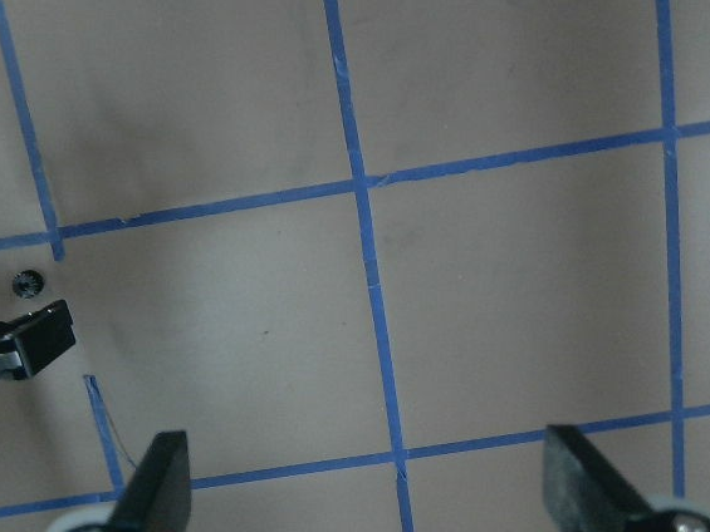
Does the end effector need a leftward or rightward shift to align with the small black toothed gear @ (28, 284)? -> left
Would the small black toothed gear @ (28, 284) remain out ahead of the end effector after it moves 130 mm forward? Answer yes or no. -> yes
